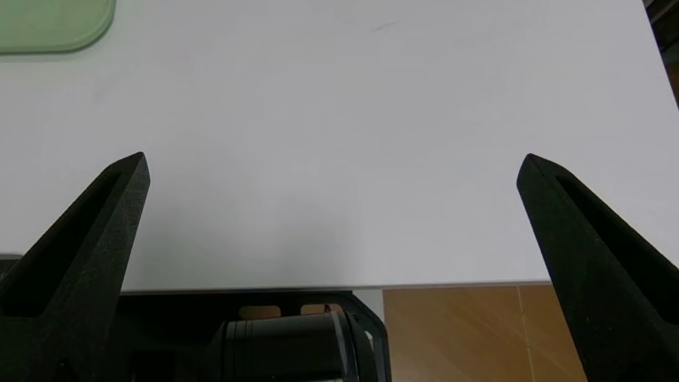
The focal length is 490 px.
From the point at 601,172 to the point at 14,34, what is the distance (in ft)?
1.392

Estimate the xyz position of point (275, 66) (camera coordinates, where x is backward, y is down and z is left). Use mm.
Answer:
(-344, -89, 46)

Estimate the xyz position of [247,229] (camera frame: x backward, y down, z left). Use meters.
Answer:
(-0.306, 0.024, 0.059)

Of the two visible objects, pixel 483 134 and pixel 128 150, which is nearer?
pixel 128 150

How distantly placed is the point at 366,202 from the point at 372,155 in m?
0.034

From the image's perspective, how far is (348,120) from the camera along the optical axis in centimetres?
33.7

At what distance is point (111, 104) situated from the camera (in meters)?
0.322

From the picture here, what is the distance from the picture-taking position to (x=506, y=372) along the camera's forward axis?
3.442ft

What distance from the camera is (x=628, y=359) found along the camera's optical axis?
8.2 cm

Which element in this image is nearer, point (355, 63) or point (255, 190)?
point (255, 190)

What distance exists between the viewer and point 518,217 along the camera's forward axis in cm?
32.7

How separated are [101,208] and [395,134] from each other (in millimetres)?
262

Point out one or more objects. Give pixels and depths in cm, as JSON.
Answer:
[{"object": "wooden-looking brown floor", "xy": [458, 368], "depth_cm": 103.8}]

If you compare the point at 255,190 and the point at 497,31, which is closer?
the point at 255,190

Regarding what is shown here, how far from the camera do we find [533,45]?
372 mm

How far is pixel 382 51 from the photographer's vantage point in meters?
0.358

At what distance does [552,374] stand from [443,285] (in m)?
0.900

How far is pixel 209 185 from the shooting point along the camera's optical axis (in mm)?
312
